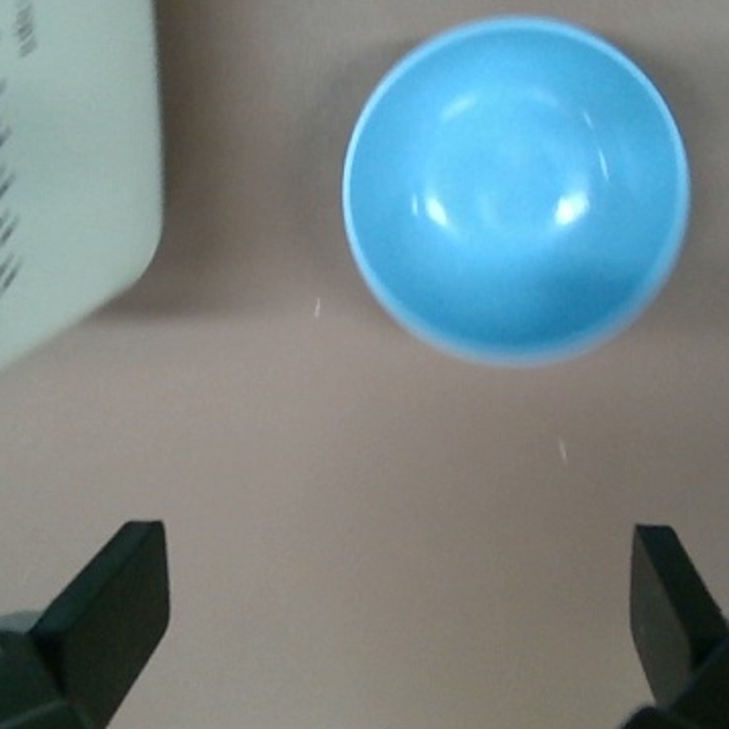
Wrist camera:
<question>The blue bowl located at (516, 190) — how much sideways and how much up or down to line up?
A) 40 mm to the left, 82 mm up B) 40 mm to the right, 82 mm up C) 40 mm to the right, 82 mm down D) 40 mm to the left, 82 mm down</question>
<answer>B)</answer>
<question>what depth is the blue bowl located at (516, 190) at
A) 543 mm B) 221 mm C) 346 mm</question>
<answer>C)</answer>
